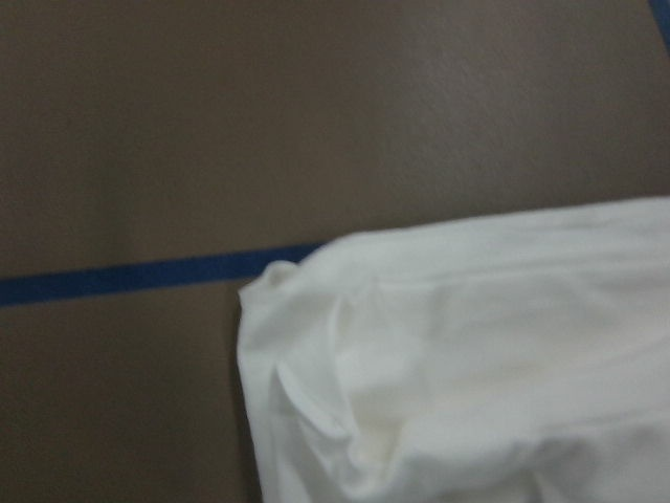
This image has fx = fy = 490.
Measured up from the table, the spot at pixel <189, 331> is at zero centimetres.
